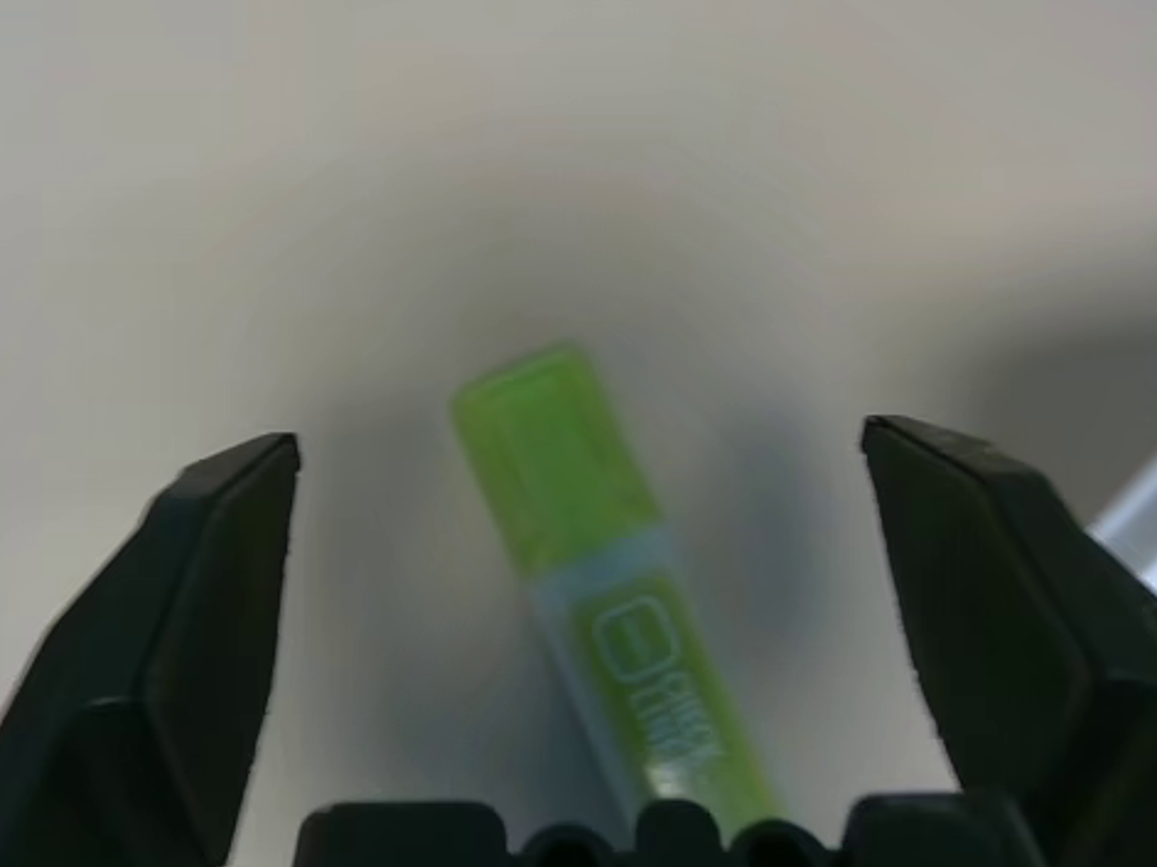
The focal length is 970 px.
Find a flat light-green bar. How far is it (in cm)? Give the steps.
Location: (610, 593)
Opposite edges: (544, 631), (677, 574)
Apparent size = sqrt((677 - 544)^2 + (631 - 574)^2) = 145 px
Real size ≈ 2.3 cm
Distance from the camera = focal length * real size / apparent size = 970 * 2.3 / 145 = 15.4 cm
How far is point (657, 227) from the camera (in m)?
0.175
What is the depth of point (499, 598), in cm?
16.4
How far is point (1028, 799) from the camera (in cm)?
8.1
